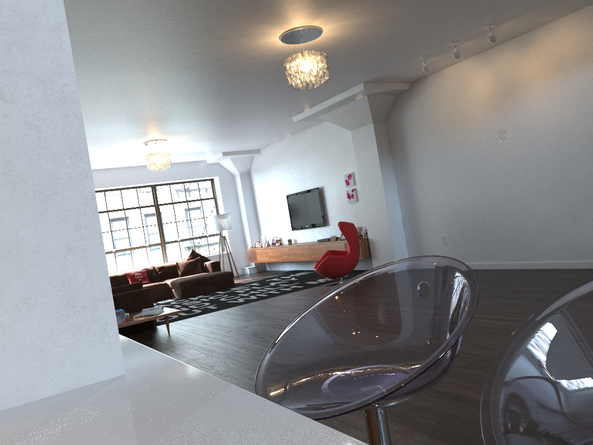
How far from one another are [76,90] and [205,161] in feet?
38.8

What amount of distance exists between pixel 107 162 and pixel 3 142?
1032cm

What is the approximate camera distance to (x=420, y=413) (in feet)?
9.20

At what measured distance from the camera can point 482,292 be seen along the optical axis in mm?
5780

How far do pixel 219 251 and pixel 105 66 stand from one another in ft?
25.3

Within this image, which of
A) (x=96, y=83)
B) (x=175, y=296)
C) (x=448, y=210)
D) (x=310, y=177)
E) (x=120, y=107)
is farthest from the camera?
(x=310, y=177)

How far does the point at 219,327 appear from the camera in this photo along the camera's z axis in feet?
20.8

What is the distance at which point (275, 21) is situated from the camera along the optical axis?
474 cm

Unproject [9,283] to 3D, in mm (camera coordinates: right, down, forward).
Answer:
(-616, 131, 1102)

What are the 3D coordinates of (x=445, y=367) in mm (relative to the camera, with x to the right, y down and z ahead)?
(271, 264, 938)

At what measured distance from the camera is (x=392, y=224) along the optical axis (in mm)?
8624

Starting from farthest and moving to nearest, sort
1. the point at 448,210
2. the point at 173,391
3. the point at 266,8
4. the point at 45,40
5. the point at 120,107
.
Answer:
the point at 448,210
the point at 120,107
the point at 266,8
the point at 45,40
the point at 173,391

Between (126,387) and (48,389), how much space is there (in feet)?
0.61

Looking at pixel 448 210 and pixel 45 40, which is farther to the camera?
pixel 448 210

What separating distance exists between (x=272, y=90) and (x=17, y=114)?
20.5ft

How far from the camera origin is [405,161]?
8504mm

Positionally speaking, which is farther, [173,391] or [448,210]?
[448,210]

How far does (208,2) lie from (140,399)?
380cm

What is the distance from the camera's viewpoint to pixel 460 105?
7.43m

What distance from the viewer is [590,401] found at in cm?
75

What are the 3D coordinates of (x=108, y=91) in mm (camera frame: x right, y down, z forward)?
(-2209, -1530, 6017)

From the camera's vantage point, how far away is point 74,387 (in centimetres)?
115

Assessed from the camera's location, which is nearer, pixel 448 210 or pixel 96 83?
pixel 96 83
